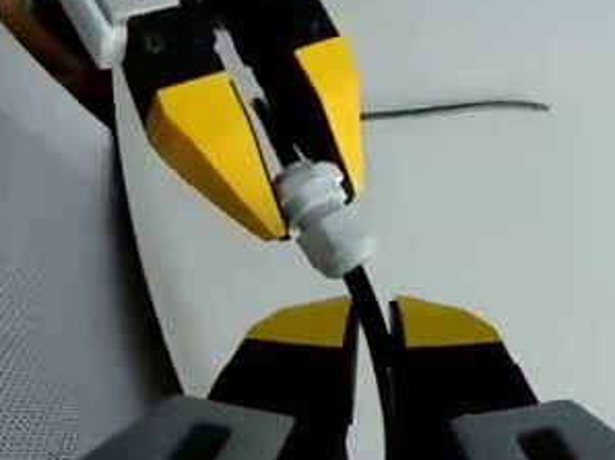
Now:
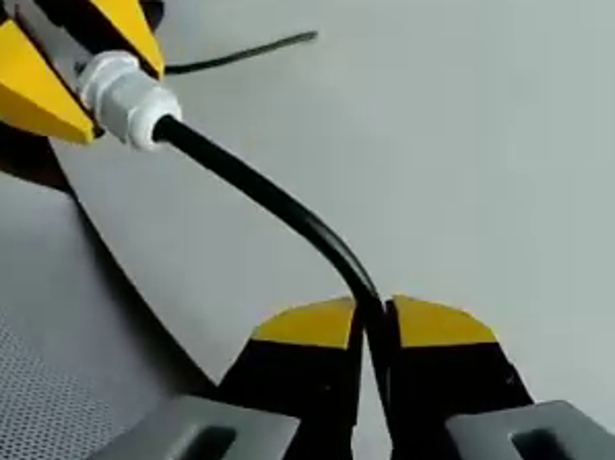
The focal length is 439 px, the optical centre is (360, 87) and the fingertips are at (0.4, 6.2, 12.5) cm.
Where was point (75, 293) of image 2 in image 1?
[80, 244]
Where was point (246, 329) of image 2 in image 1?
[242, 327]
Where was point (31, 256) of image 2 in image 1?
[55, 187]
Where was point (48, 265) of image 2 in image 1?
[67, 201]
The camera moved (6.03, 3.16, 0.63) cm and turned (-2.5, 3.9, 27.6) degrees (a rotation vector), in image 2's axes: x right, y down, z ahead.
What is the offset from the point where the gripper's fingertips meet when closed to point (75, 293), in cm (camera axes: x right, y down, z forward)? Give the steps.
Match in image 1: (80, 244)
Lens distortion: too large to triangulate
Depth ≈ 23.6 cm
Right of the camera ≈ -20.2 cm
Down from the camera ≈ 14.6 cm
From the fingertips = (right, down, depth) − fingertips = (-20.2, 14.6, 23.6) − (0.4, 6.2, 12.5) = (-20.6, 8.4, 11.1) cm
If I closed now, would that point be between the fingertips? no
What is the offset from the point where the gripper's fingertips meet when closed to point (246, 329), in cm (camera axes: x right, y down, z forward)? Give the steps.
Match in image 1: (242, 327)
Lens distortion: too large to triangulate
Depth ≈ 23.0 cm
Right of the camera ≈ -6.9 cm
Down from the camera ≈ 14.6 cm
From the fingertips = (right, down, depth) − fingertips = (-6.9, 14.6, 23.0) − (0.4, 6.2, 12.5) = (-7.3, 8.4, 10.5) cm
If I closed now, would that point be between the fingertips? no
